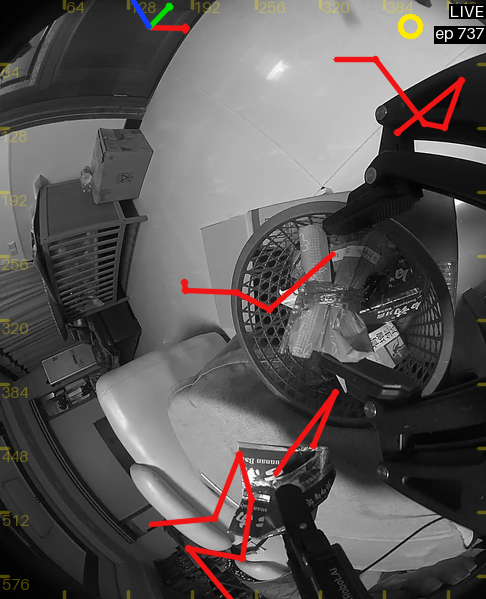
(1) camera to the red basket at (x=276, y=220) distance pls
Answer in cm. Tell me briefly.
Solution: Looks like 20.6 cm.
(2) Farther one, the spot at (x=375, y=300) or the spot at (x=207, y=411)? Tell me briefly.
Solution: The spot at (x=207, y=411) sits farther back.
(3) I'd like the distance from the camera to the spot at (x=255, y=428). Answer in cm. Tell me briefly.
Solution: I'd estimate 25.3 cm.
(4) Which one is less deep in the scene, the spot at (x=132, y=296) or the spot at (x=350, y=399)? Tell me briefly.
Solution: The spot at (x=350, y=399) is closer to the camera.
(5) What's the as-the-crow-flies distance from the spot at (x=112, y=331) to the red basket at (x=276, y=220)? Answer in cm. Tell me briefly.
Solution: Just about 255.4 cm.
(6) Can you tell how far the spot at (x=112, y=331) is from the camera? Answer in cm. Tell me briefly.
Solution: I'd say 210.2 cm.
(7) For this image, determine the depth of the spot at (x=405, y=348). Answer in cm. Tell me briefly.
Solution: 22.7 cm.
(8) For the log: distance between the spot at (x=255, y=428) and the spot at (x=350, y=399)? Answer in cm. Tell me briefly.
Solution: 12.2 cm or so.
